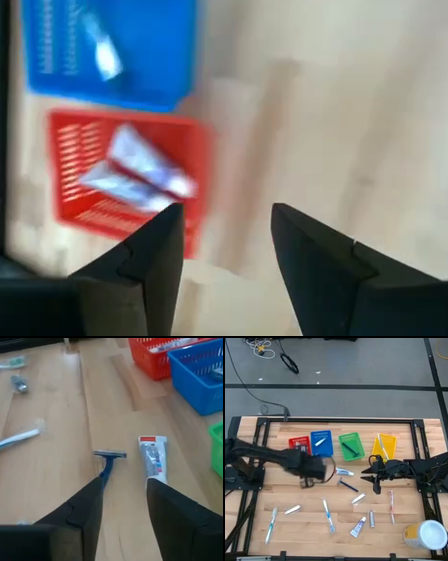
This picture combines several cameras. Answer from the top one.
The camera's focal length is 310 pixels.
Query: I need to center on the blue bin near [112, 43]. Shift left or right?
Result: left
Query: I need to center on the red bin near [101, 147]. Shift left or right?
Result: left
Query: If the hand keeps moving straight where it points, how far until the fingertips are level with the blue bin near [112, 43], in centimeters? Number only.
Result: 22.1
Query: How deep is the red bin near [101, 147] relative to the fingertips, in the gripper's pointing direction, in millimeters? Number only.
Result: 211
